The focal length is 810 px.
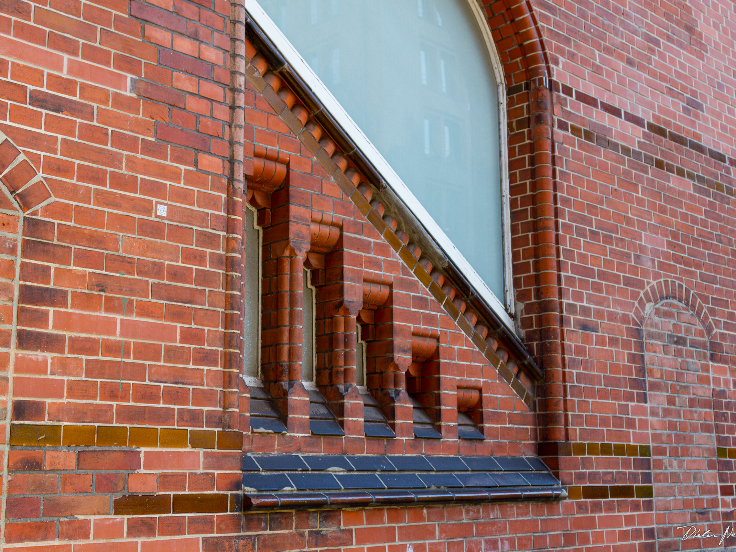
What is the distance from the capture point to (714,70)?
24.1 feet

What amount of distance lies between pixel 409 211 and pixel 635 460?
2548mm

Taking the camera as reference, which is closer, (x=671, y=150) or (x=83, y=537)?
(x=83, y=537)

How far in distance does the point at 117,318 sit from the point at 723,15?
6652 mm

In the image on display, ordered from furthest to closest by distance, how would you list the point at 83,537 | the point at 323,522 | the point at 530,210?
the point at 530,210 > the point at 323,522 > the point at 83,537

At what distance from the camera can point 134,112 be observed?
11.8 feet

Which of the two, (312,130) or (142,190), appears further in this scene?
(312,130)

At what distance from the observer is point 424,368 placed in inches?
200

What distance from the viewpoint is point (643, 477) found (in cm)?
586

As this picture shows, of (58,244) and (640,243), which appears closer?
(58,244)

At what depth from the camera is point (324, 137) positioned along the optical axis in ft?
15.2

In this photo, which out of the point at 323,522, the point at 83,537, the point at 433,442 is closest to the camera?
the point at 83,537

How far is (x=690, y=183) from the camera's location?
22.6 feet

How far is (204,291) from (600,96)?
3.91 m

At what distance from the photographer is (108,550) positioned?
10.5 ft

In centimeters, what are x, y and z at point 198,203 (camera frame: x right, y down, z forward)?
(-79, -34, 374)

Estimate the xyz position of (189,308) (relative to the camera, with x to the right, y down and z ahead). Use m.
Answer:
(-0.80, 0.15, 3.63)

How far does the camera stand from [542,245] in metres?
5.70

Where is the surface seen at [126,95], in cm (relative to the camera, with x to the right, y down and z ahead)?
(-107, -80, 357)

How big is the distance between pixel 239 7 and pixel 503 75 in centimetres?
266

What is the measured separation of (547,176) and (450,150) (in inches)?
28.5

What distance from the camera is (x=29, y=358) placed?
312 cm

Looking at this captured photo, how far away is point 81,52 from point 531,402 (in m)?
3.66
